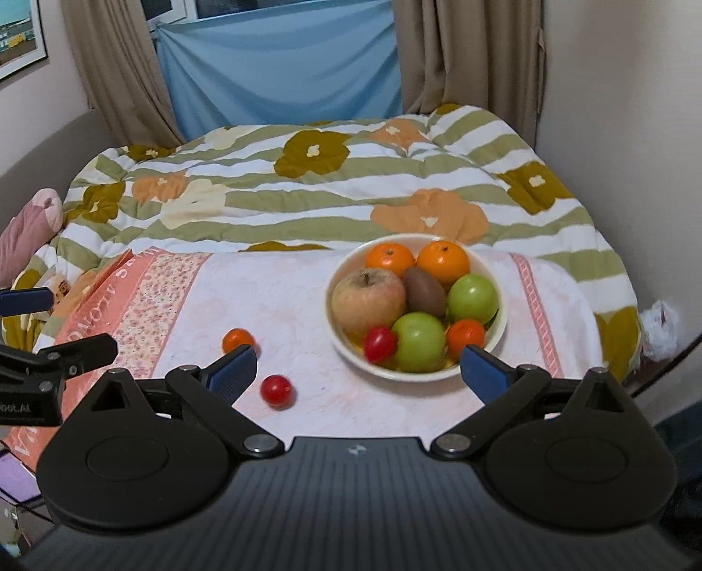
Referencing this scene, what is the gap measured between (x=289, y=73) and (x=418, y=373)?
147.8 cm

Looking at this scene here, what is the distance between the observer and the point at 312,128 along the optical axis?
1.077m

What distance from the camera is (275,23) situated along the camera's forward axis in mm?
1131

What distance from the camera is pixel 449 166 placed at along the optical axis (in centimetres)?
86.1

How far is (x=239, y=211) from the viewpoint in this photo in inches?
34.17

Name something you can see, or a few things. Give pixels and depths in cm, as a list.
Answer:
- bowl (498,327): 30.1 cm
- pink cloth (289,302): 39.4 cm

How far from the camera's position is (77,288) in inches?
27.79

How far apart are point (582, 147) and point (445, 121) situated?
53.6 cm

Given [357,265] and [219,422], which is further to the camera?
[357,265]

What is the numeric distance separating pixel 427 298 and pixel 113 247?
1.021 meters

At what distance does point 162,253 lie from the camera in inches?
19.58

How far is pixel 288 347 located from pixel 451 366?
0.174 meters

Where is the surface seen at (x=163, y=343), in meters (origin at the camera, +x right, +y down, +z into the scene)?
(-0.247, 0.091, 0.362)

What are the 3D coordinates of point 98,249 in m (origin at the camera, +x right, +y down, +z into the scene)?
(-0.839, -0.076, 0.820)

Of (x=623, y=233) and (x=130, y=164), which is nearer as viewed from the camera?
(x=623, y=233)

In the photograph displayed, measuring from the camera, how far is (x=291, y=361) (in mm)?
335

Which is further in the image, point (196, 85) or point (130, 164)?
point (196, 85)

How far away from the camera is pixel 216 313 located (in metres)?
0.390
